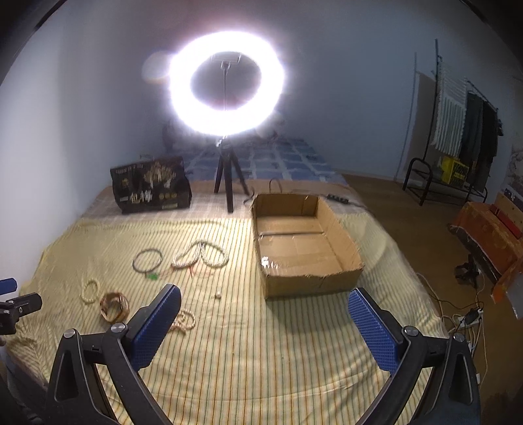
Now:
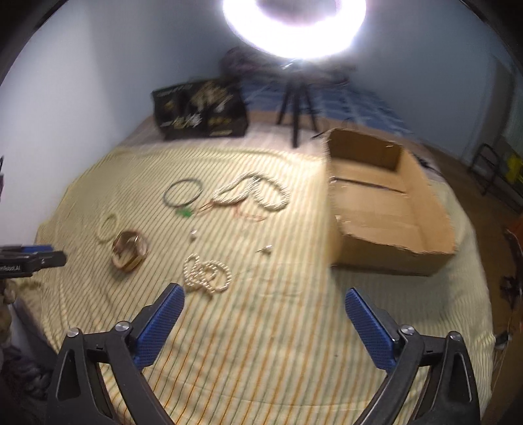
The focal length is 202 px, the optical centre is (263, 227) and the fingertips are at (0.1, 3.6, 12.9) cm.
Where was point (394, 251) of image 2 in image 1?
[306, 279]
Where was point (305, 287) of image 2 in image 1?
[249, 316]
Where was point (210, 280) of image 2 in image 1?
[181, 321]
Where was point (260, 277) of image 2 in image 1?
[216, 314]
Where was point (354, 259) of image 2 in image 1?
[279, 291]
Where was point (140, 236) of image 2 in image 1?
[122, 296]
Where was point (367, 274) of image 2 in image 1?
[294, 300]
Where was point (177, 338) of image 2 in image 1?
[166, 365]
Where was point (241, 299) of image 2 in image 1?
[205, 332]
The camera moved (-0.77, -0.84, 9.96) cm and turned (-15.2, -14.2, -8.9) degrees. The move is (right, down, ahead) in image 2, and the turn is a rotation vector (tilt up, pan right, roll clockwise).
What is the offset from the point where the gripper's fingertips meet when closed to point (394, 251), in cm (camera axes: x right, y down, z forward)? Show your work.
Same point in image 1: (306, 279)
Lens distortion: too large to triangulate
Estimated depth ≈ 16.4 cm
Right of the camera ≈ 12.7 cm
Down from the camera ≈ 2.4 cm
Offset = (right, down, depth) − fingertips = (12.7, 2.4, 16.4) − (0.1, 3.6, 12.9) = (12.6, -1.2, 3.5) cm
Would the fingertips close on that exact spot? no
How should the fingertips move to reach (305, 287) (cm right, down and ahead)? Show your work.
Same point in image 1: (249, 316)
Lens distortion: too large to triangulate
Estimated depth ≈ 21.1 cm
Right of the camera ≈ 4.6 cm
Down from the camera ≈ 6.7 cm
Offset = (right, down, depth) − fingertips = (4.6, 6.7, 21.1) − (0.1, 3.6, 12.9) = (4.5, 3.1, 8.2) cm
Would the fingertips close on that exact spot? no
